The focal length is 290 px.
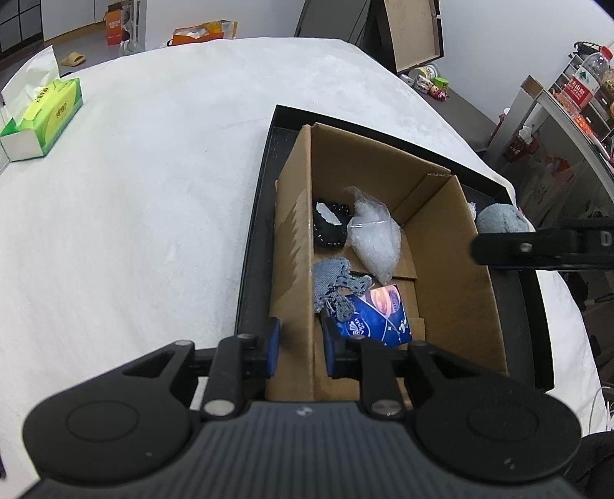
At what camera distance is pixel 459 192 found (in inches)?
9.27

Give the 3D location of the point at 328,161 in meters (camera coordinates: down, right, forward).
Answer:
(-0.082, 0.022, 0.240)

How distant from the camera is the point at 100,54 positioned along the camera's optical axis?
3.679ft

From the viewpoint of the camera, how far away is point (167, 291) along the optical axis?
0.223 metres

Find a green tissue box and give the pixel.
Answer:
(42,119)

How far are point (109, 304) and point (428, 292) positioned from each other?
297 mm

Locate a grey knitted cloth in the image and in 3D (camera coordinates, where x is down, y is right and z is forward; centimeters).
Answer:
[334,284], at (2.2, 2.3, 21.4)

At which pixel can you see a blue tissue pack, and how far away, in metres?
(378, 317), 0.219 metres

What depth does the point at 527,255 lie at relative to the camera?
11.0 centimetres

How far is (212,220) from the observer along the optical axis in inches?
10.55

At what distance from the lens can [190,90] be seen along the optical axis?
1.240 feet

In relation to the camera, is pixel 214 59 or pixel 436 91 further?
pixel 436 91

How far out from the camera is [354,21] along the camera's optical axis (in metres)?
1.062

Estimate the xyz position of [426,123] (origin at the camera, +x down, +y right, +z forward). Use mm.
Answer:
(-270, 252, 504)

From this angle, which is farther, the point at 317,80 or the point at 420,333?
the point at 317,80

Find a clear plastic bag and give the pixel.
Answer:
[374, 238]

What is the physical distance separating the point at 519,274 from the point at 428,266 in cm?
24.2

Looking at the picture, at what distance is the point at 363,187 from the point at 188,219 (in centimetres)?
17.3

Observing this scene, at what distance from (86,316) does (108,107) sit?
1.091ft

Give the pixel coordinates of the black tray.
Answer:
[253, 246]

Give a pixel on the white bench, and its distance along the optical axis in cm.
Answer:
[134, 230], 24.1 cm

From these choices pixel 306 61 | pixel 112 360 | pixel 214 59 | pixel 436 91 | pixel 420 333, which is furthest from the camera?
pixel 436 91

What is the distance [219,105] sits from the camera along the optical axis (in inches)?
14.57
